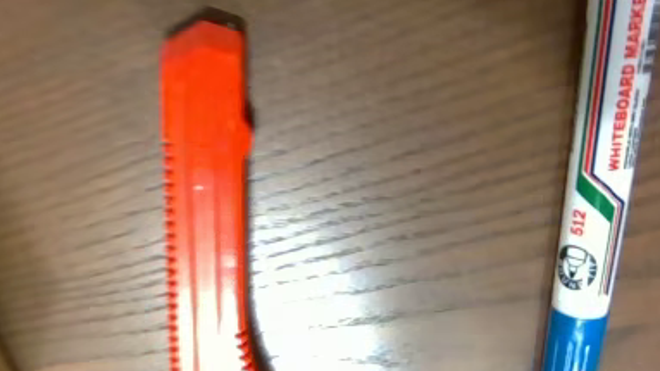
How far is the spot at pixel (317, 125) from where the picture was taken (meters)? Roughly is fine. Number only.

0.17

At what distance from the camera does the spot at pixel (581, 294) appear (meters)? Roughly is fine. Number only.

0.17

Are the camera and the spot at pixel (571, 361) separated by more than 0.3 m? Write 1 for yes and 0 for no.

0

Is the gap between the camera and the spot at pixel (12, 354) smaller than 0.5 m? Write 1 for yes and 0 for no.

1

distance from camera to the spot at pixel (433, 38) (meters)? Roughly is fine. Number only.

0.16

